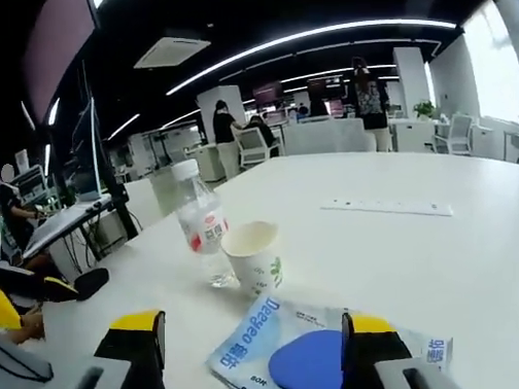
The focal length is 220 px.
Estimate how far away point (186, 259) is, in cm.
39.0
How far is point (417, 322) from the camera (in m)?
0.156
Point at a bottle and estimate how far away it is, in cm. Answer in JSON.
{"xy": [201, 216], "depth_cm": 25.4}
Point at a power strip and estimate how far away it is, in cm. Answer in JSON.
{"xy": [342, 205], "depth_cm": 43.8}
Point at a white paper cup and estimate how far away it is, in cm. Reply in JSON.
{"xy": [248, 244], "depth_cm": 24.2}
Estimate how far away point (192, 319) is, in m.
0.250
